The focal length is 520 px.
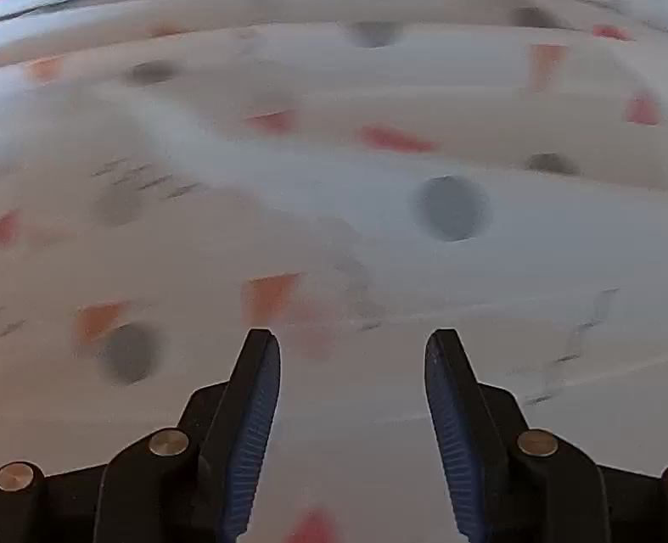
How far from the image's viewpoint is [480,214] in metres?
0.22

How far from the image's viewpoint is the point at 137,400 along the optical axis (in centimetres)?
21.7

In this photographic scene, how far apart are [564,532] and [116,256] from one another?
24.2cm

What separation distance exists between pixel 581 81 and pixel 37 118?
342mm

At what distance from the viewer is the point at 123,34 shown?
31.4 cm

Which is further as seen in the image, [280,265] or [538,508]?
[280,265]

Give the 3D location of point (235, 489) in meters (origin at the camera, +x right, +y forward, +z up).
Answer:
(-0.015, 0.073, -0.033)

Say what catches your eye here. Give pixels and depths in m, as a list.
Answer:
- tabletop (530, 154): 0.269 m

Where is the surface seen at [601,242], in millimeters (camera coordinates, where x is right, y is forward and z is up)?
(117, 208, 10)

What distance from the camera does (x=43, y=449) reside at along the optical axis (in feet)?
0.67

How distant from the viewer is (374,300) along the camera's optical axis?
0.24m

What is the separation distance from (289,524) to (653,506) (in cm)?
15.7

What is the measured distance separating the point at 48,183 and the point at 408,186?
208 millimetres

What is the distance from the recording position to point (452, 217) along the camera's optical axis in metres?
0.23

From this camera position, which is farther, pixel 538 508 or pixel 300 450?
pixel 300 450

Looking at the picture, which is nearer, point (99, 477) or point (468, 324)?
point (99, 477)

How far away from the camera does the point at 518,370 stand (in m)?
0.22

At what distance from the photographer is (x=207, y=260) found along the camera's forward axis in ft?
0.81
